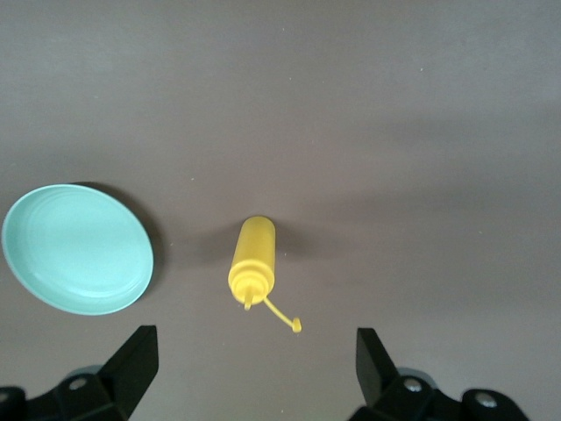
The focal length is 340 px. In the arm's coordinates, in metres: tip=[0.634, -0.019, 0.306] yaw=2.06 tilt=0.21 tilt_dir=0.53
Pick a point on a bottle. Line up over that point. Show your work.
Bottle: at (252, 260)
Spot straight below the gripper: (269, 183)
Offset right in the picture ≈ -0.016 m
Offset up in the picture ≈ -0.048 m
Picture right, in the arm's axes = (cos(yaw), sin(yaw)) = (cos(2.06), sin(2.06)) = (-0.470, 0.883)
Picture up, in the arm's axes = (-sin(yaw), cos(yaw)) = (-0.883, -0.470)
Move = offset right × picture right + offset up × picture up = -0.016 × (-0.470, 0.883) + (-0.048) × (-0.883, -0.470) = (0.050, 0.008) m
Goal = tip + move = (0.634, -0.019) + (0.050, 0.008) = (0.684, -0.011) m
Length of the move = √(0.050² + 0.008²) = 0.051 m
Lined up before the move (within 0.02 m)? 0.051 ≥ 0.02, so no
